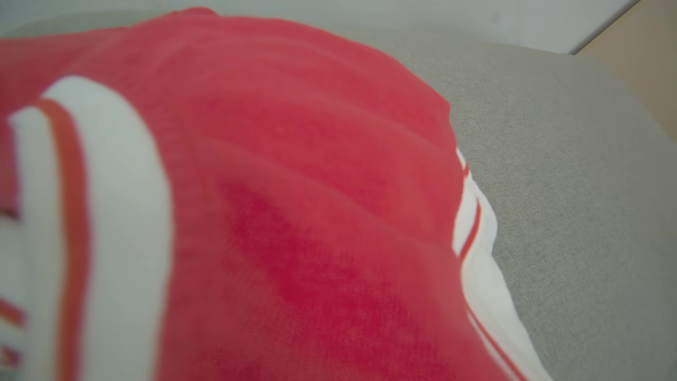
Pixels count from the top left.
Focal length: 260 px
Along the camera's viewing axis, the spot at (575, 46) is 23.4 inches out.
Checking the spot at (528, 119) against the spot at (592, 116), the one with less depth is the spot at (528, 119).
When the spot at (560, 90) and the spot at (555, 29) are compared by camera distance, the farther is the spot at (555, 29).
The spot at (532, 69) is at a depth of 11.5 inches.
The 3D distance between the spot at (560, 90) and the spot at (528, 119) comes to 4.1 inches.
